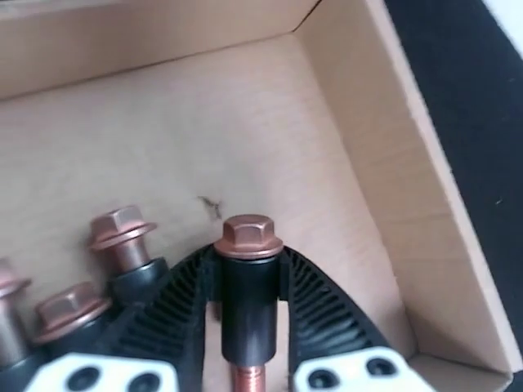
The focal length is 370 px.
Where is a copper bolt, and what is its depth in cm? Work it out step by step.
Location: (118, 230)
Edge pixels: (98, 250), (156, 226)
Size in pixels = sqrt((156 - 98)^2 + (250 - 226)^2) = 63 px
Physical size: about 2.1 cm
Distance = focal length * physical size / size in pixels = 370 * 2.1 / 63 = 12.3 cm
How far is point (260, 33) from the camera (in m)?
0.164
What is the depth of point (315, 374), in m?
0.077
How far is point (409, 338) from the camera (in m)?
0.177
